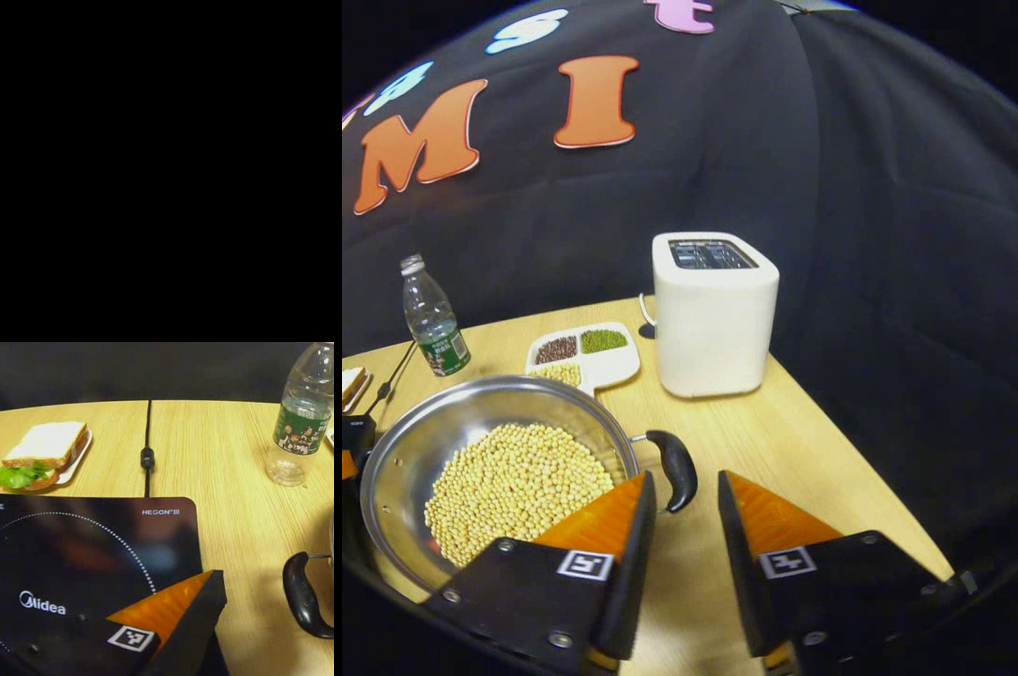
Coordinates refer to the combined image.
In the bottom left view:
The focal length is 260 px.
The plastic bottle near (306,413) is at a depth of 0.23 meters.
Measured point to point, the black induction cooktop near (73,549) and the plate near (82,453) are 0.20 meters apart.
Measured from the camera, the black induction cooktop near (73,549) is 0.23 meters away.
Of the pair the spot at pixel (322,578) and the spot at pixel (266,443), the one farther out is the spot at pixel (266,443).
By my estimate, the plate near (82,453) is 0.37 meters from the camera.
